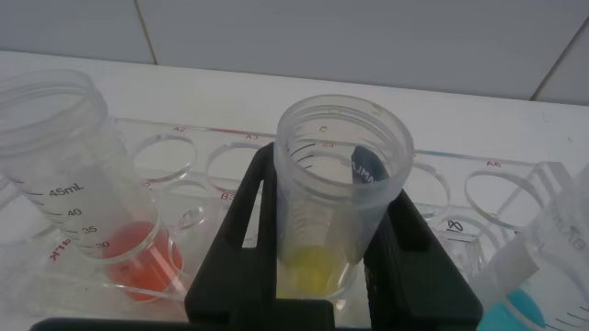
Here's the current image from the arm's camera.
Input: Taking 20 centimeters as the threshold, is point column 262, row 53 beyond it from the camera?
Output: yes
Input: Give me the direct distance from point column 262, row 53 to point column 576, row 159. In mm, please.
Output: approx. 281 millimeters
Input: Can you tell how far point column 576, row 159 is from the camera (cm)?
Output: approx. 23.3 centimeters
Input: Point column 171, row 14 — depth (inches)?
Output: approx. 10.8 inches
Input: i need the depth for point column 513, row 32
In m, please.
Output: approx. 0.258 meters
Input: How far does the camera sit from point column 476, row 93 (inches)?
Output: approx. 11.8 inches
